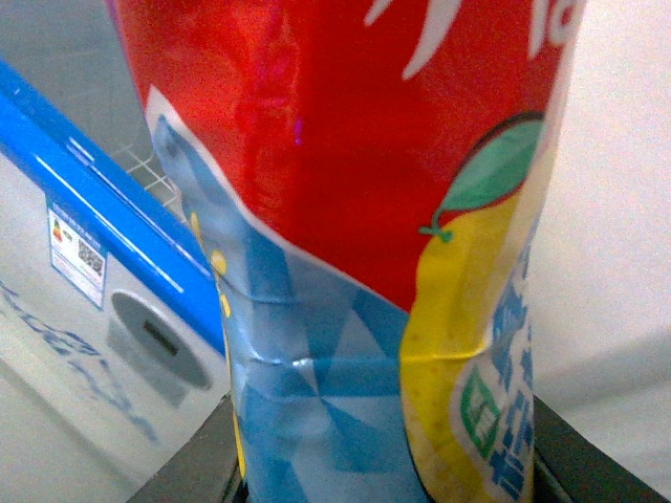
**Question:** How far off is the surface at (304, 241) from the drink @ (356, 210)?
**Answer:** 0.8 cm.

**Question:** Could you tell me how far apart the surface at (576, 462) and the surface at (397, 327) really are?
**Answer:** 3.7 cm.

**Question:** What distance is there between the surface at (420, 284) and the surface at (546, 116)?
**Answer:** 2.8 cm.

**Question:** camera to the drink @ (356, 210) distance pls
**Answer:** 5.2 cm.

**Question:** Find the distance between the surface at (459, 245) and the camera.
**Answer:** 5.5 cm.

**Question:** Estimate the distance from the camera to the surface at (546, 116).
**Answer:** 5.5 cm.

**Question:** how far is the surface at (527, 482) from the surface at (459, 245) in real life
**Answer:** 4.3 cm.

